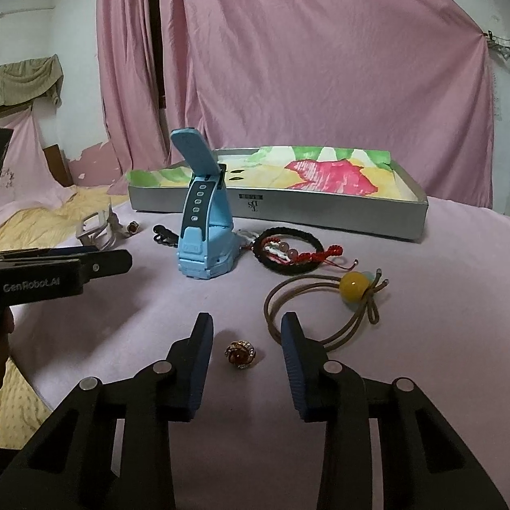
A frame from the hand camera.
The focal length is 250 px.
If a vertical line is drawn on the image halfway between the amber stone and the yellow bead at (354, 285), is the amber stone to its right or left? left
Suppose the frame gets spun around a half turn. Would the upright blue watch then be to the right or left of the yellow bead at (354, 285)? right
